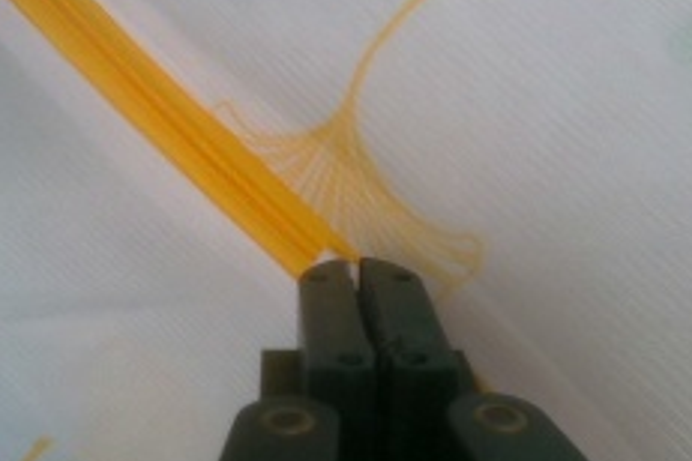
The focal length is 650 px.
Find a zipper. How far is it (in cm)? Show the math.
Location: (154, 100)
Edge pixels: (127, 121), (169, 78)
Apparent size = √((169 - 127)² + (121 - 78)²) = 60 px
Physical size ≈ 1.2 cm
Depth = focal length · physical size / apparent size = 650 · 1.2 / 60 = 13.0 cm
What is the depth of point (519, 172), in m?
0.119
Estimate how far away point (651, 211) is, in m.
0.113
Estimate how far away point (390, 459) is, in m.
0.077
